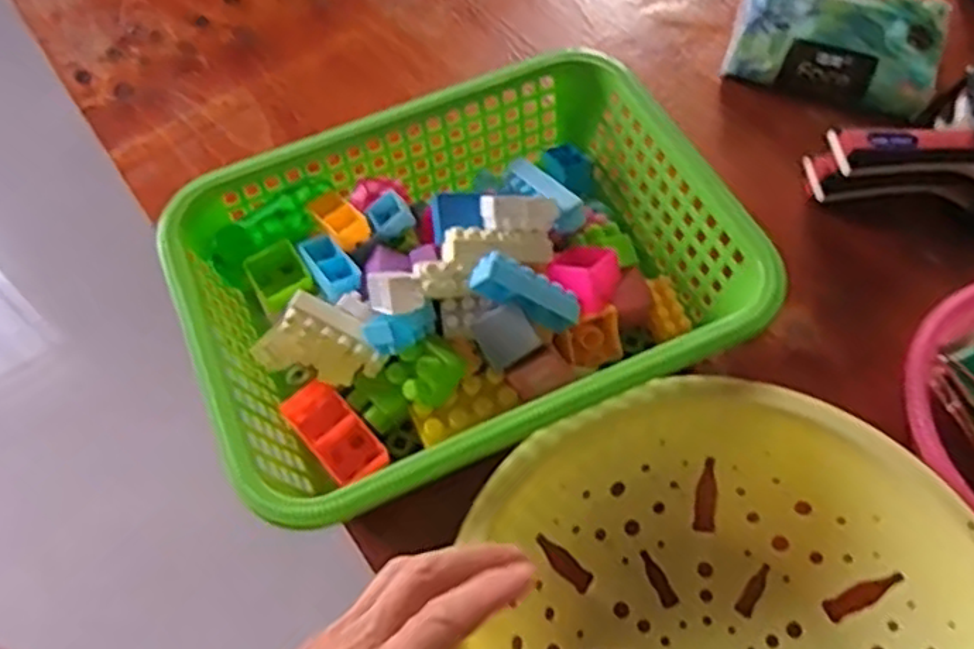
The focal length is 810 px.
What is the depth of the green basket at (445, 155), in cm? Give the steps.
Edge pixels: (219, 459), (754, 218)
True size ≈ 34.0 cm
Size in pixels = sqrt((754 - 219)^2 + (459 - 218)^2) = 587 px
Distance from the camera = focal length * true size / size in pixels = 810 * 34.0 / 587 = 46.9 cm
